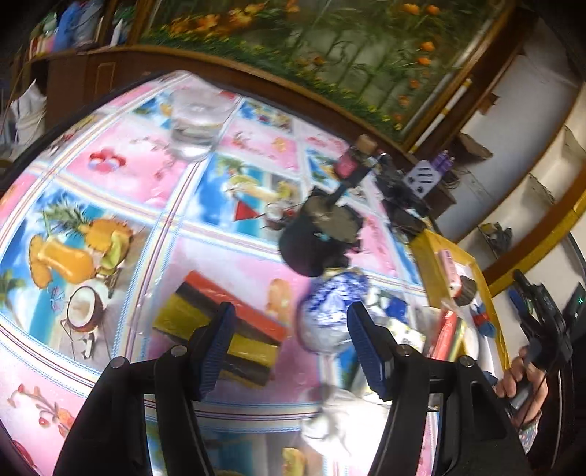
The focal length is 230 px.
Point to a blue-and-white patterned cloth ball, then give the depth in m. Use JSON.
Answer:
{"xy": [329, 311], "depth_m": 0.166}

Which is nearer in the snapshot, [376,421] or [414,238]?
[376,421]

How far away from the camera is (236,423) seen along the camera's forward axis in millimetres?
111

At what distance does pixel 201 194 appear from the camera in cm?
21.6

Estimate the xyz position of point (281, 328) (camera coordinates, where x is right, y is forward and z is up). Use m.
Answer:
(-0.007, 0.152, -0.058)

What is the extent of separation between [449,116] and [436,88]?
0.28 m

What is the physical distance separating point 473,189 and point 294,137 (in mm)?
1637

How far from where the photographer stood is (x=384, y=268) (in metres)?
0.29

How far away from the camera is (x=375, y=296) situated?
208mm

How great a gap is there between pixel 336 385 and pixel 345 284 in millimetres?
87

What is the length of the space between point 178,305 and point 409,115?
1607 mm

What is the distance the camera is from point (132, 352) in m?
0.11

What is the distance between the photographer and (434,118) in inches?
42.24

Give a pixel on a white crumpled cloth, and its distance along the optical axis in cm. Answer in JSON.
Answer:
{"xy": [329, 424], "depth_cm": 13.2}

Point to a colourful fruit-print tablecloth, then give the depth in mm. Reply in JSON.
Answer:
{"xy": [121, 171], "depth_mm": 174}

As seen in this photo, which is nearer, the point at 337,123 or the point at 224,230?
the point at 224,230

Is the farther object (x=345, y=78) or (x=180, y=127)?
(x=345, y=78)

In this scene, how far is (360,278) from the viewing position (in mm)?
199

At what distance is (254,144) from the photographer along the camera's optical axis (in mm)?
330

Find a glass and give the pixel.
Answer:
[193,124]

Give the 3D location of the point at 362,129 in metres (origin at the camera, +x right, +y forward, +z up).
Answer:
(0.420, 1.168, 0.694)
